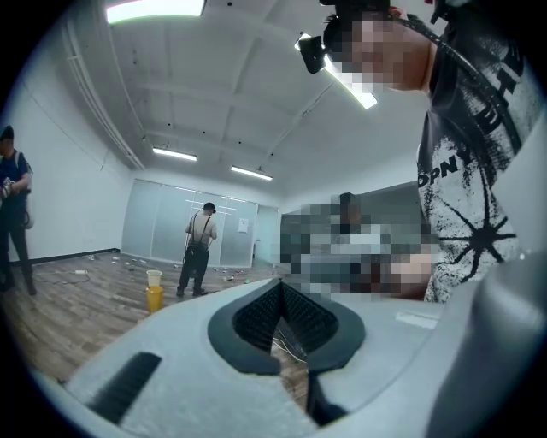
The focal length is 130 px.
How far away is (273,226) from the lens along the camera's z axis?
514.5 centimetres

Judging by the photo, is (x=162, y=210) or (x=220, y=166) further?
(x=220, y=166)

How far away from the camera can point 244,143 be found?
3.437 meters

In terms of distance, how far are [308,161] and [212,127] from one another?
306.1 cm

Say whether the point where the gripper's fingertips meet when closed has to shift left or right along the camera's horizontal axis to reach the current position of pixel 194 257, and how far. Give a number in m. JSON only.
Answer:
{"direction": "left", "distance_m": 1.390}

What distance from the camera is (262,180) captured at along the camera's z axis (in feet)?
16.605

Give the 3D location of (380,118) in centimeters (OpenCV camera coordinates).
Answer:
(223.9, -213.8, 193.2)

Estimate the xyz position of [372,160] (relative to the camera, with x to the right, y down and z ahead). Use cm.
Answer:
(210.7, -126.0, 236.2)

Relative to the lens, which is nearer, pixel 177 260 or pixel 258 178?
pixel 177 260

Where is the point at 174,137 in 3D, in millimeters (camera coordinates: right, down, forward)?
(-2967, -2312, 2806)

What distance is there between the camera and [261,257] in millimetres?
4757

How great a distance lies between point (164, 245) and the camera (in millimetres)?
3215

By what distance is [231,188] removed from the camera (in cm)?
447.0

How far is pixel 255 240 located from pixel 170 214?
3063mm

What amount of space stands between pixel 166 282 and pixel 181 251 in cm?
180.5

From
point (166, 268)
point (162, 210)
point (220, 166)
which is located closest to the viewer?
point (166, 268)

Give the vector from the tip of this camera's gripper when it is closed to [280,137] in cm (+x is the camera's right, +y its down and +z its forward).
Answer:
(8.2, -215.2, 297.6)

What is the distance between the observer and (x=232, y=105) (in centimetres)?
226.9

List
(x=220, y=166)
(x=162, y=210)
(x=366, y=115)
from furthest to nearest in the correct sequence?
(x=220, y=166) > (x=162, y=210) > (x=366, y=115)

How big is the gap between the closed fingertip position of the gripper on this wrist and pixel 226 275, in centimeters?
375.1

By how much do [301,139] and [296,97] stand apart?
1.211m

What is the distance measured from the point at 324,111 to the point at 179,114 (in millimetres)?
3484

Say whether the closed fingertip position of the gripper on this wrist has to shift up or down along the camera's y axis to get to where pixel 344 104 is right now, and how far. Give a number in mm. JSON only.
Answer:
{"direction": "up", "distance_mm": 2374}

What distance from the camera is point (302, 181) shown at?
446.9 cm

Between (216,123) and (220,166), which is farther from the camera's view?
(220,166)

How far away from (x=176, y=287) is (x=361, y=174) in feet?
14.603

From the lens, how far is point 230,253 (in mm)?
4175
